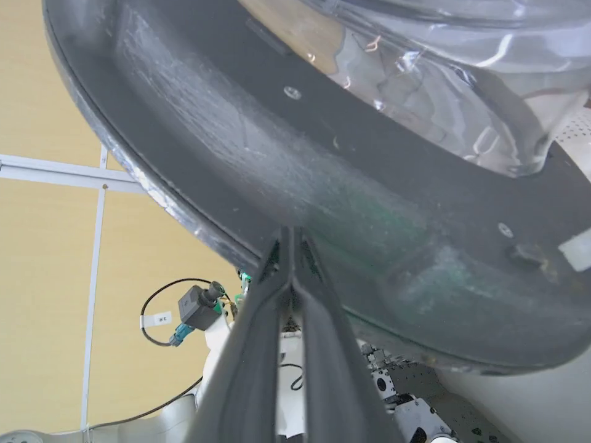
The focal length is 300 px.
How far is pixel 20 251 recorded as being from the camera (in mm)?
732

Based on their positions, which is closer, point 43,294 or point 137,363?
point 43,294

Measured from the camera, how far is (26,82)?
27.62 inches

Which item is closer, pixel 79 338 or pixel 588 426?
pixel 588 426

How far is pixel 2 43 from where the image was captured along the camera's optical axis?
66.7 centimetres

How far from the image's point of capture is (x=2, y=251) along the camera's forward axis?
711 mm

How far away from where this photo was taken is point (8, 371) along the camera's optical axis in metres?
0.74

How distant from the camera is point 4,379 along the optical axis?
729mm

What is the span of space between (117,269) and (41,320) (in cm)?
22.2

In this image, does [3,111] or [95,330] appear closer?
[3,111]

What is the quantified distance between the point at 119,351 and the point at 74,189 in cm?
49.4

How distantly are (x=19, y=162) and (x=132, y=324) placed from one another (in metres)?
0.54

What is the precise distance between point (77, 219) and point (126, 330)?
358 millimetres

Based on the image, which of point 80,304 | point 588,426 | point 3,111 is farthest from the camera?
point 80,304

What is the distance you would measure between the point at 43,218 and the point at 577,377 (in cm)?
117.1

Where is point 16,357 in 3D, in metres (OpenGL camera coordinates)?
(-0.732, -0.360, -0.746)

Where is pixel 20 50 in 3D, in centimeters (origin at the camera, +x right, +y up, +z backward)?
(-67.7, 42.1, -68.7)

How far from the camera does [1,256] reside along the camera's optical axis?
0.71m

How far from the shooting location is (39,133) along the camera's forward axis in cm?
72.8

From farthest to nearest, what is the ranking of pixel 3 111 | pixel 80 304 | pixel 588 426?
1. pixel 80 304
2. pixel 3 111
3. pixel 588 426

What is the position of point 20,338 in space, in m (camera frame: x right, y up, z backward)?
(-0.721, -0.307, -0.747)

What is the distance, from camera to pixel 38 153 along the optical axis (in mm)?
733

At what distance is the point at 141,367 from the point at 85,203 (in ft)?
1.69
